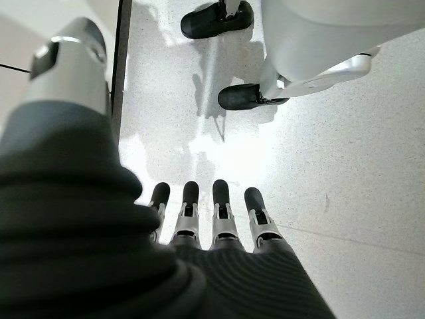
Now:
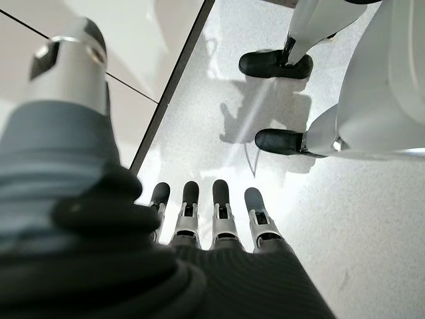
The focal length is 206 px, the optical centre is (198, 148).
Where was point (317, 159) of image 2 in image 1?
[278, 105]
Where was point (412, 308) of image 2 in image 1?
[389, 208]
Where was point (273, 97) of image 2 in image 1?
[224, 55]
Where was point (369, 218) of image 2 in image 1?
[335, 143]
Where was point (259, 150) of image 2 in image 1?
[225, 111]
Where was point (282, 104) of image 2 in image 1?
[234, 59]
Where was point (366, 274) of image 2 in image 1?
[342, 192]
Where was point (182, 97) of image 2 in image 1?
[135, 79]
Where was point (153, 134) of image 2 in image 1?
[117, 126]
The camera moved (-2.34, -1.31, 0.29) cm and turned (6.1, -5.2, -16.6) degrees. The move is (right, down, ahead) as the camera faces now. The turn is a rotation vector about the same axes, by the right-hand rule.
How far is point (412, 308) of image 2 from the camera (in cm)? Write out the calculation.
Match in image 1: (389, 208)
Lens distortion: too large to triangulate
Estimated depth ≈ 51.8 cm
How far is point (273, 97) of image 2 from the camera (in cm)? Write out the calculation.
Match in image 1: (224, 55)
Lens distortion: small
Without the rotation = (224, 55) rotated by (-6.1, 5.2, 16.6) degrees = (264, 92)
Shift in x = 264 − 273 = -9 px, too small to triangulate
Estimated depth ≈ 58.6 cm
